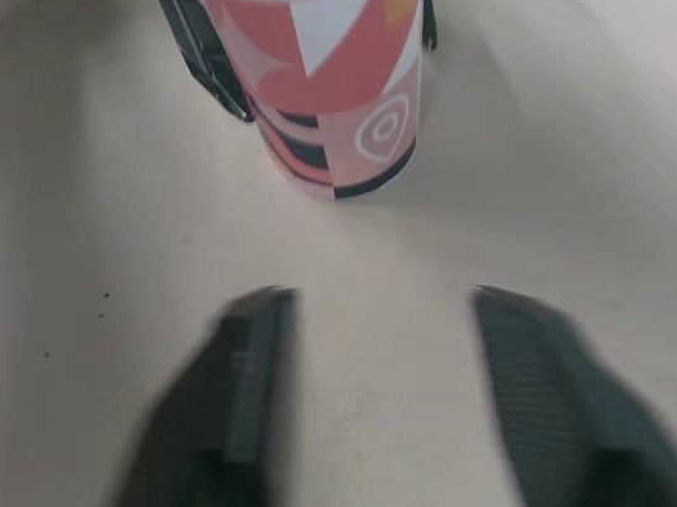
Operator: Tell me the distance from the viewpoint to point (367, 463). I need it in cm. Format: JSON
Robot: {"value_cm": 15.1}
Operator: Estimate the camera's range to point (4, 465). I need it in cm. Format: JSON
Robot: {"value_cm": 16.4}
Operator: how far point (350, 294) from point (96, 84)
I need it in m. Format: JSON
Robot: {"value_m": 0.169}
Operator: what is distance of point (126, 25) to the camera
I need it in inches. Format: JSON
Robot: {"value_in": 10.0}
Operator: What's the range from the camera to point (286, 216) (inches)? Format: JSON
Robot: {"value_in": 7.6}
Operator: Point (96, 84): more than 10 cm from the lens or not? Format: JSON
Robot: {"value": true}
